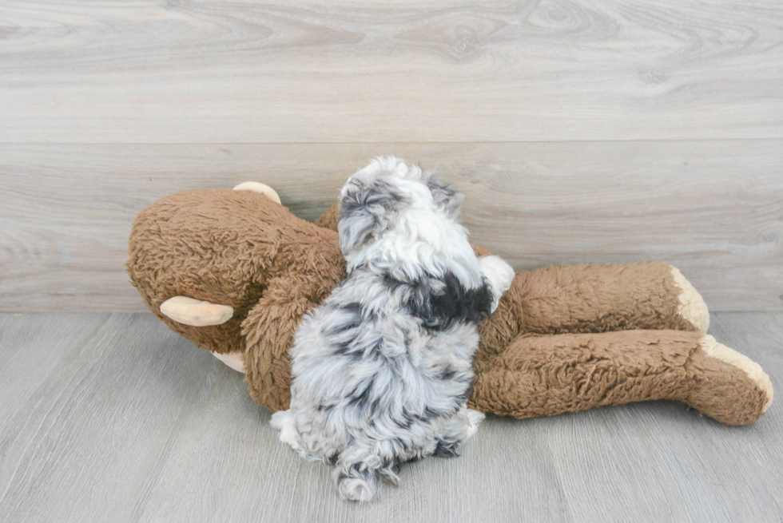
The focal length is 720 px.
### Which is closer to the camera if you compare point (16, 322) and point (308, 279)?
Point (308, 279).

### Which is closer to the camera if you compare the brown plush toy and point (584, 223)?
The brown plush toy.

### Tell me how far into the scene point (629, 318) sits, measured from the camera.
Approximately 67.9 cm.

